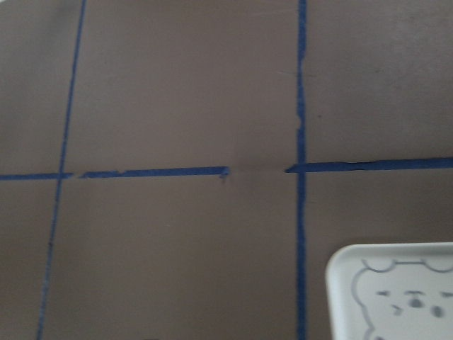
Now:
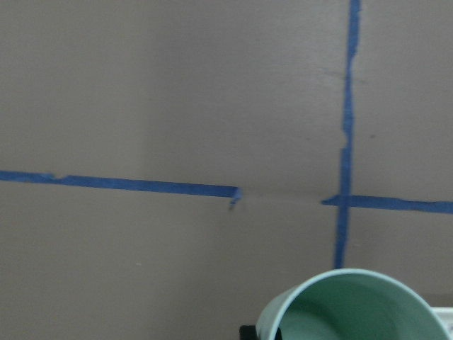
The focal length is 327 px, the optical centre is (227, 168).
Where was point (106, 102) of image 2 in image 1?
[145, 120]
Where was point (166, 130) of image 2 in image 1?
[181, 133]
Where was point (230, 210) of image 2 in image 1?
[222, 184]
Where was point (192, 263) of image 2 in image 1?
[200, 222]
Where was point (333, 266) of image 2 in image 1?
[297, 219]
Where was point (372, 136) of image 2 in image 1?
[321, 115]
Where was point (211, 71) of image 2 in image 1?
[207, 88]
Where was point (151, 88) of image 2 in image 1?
[171, 107]
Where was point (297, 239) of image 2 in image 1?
[268, 200]
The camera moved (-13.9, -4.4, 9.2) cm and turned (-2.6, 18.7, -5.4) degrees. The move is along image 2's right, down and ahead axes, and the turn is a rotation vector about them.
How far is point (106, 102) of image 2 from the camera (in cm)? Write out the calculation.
Same point in image 1: (145, 120)
Lens distortion: small
Without the rotation = (145, 120) rotated by (2.6, -18.7, 5.4) degrees = (22, 82)
Disparity in x = 22 - 106 = -84 px
Pixels from centre = 22 - 227 = -205 px
Depth = (focal length * move right - pixels from centre * move ahead) / disparity = (327 * (-13.9) - (-205) * 9.2) / (-84) = (-4545.3 - (-1886)) / (-84) = -2659.3 / (-84) = 31.7 cm
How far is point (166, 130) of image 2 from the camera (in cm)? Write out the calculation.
Same point in image 1: (181, 133)
Lens distortion: small
Without the rotation = (181, 133) rotated by (2.6, -18.7, 5.4) degrees = (67, 103)
Disparity in x = 67 - 166 = -99 px
Pixels from centre = 67 - 227 = -160 px
Depth = (focal length * move right - pixels from centre * move ahead) / disparity = (327 * (-13.9) - (-160) * 9.2) / (-99) = (-4545.3 - (-1472)) / (-99) = -3073.3 / (-99) = 31.0 cm
